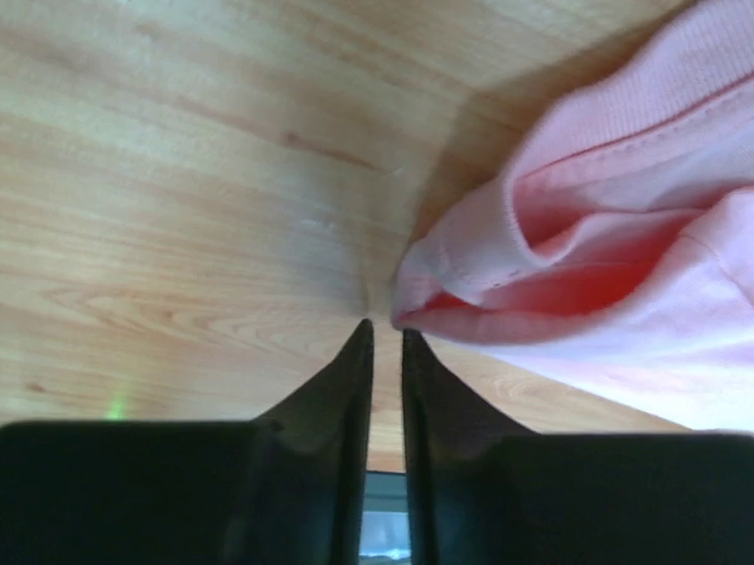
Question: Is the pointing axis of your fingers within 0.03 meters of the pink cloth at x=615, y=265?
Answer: no

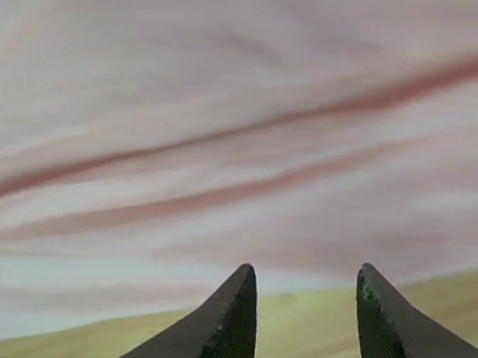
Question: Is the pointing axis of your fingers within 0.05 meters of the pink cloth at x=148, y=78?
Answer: no

